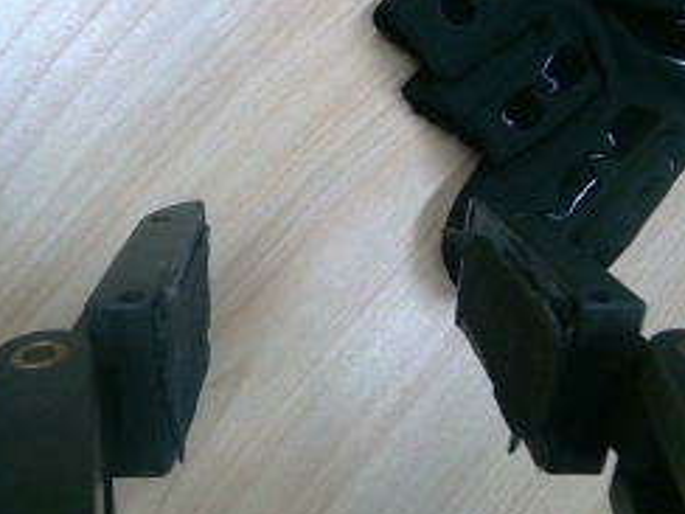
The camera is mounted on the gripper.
point <388, 15> further than 10cm from cam -> yes
Point <411, 119> and point <167, 153>: distance? -> about 6.9cm
Please report the distance between the lens and point <167, 153>. -> about 15.9cm
